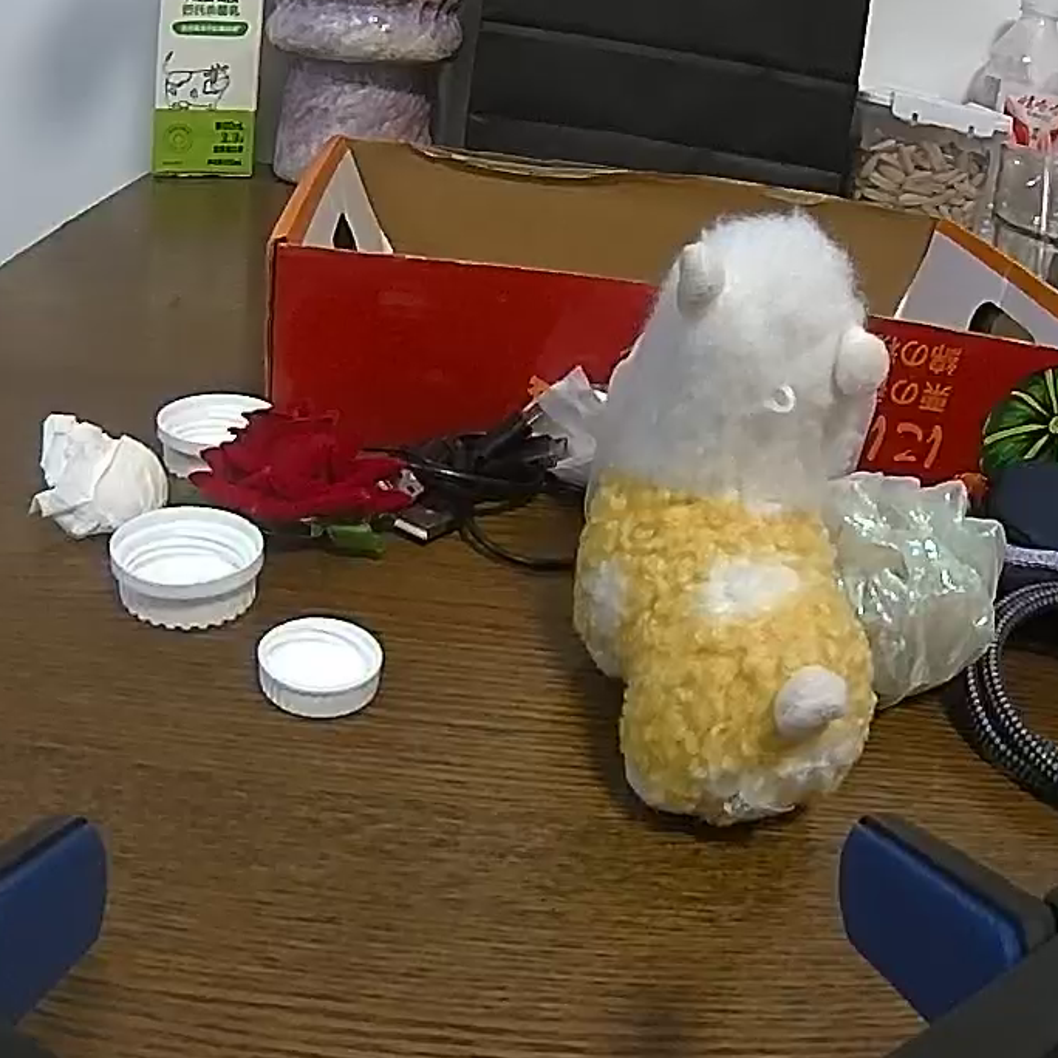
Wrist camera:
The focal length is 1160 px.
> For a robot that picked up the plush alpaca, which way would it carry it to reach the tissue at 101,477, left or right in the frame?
Left.
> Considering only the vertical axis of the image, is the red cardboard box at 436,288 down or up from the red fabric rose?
Up.
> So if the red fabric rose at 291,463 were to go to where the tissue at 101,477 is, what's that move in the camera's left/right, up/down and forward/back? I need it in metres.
Left by 0.058 metres, down by 0.003 metres, forward by 0.002 metres.
